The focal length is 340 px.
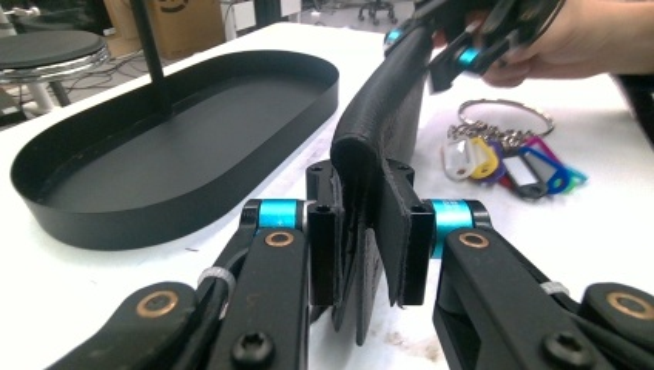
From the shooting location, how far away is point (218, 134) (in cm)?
29.9

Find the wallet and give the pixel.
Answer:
[381, 139]

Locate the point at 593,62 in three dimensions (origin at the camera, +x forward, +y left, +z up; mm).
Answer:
(284, -227, 105)

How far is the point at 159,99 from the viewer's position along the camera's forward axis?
310mm

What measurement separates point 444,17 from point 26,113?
2.076m

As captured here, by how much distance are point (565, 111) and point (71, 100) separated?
7.271ft

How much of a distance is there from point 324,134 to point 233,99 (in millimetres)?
121

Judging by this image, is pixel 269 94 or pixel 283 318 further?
pixel 269 94

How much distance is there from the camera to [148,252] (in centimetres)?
19.3

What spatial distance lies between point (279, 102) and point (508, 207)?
0.237m

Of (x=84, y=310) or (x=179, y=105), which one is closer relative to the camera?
(x=84, y=310)

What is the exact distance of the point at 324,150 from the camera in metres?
0.281

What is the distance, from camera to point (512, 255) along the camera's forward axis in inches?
2.65

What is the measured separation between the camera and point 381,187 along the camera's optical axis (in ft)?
0.304

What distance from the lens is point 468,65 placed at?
8.36 inches

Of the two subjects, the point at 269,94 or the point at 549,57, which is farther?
the point at 269,94

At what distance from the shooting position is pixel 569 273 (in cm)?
18.5

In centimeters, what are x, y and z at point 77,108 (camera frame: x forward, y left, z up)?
(37.9, 28.5, 8.7)
